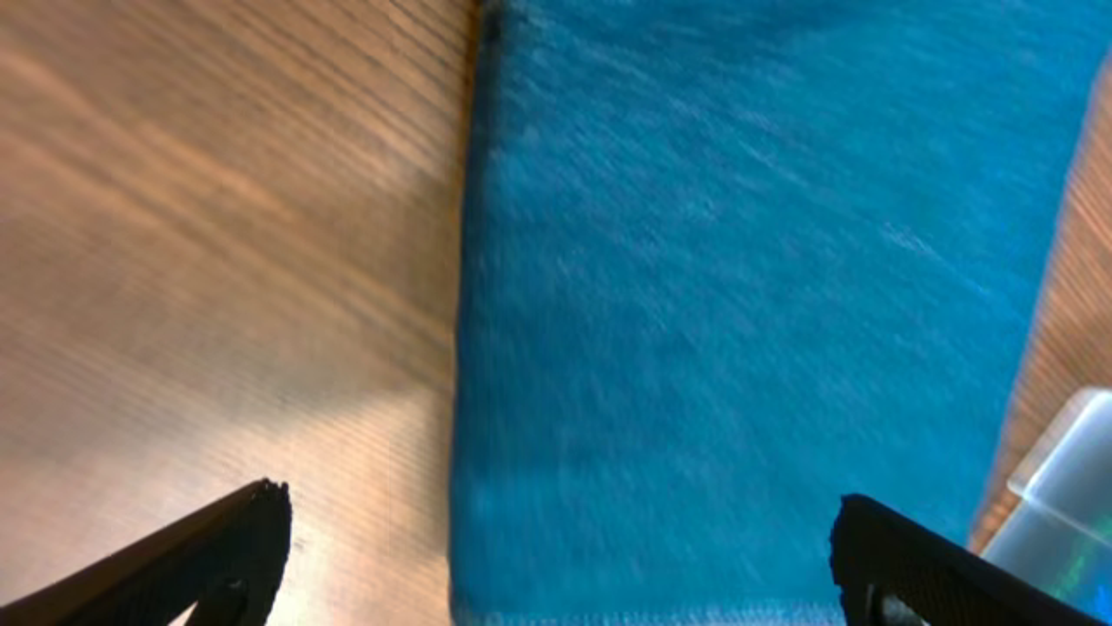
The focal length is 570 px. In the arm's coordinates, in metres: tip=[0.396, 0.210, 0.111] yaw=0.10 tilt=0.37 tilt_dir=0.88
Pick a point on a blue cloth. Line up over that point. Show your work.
Blue cloth: pixel (767, 171)
Where the gripper would land: (489, 385)
Error right in the image ≈ 0.079 m
Error up in the image ≈ 0.060 m
Image right, in the arm's axes = (cos(yaw), sin(yaw)) = (cos(0.10), sin(0.10)) = (0.995, 0.100)
Image up, in the arm's axes = (-sin(yaw), cos(yaw)) = (-0.100, 0.995)
Move = error right × image right + error up × image up = 0.079 × (0.995, 0.100) + 0.060 × (-0.100, 0.995) = (0.073, 0.068) m
Goal = tip + move = (0.396, 0.210) + (0.073, 0.068) = (0.469, 0.278) m
Length of the move = √(0.073² + 0.068²) = 0.100 m
Lined up to begin with (within 0.02 m)? 0.100 ≥ 0.02, so no
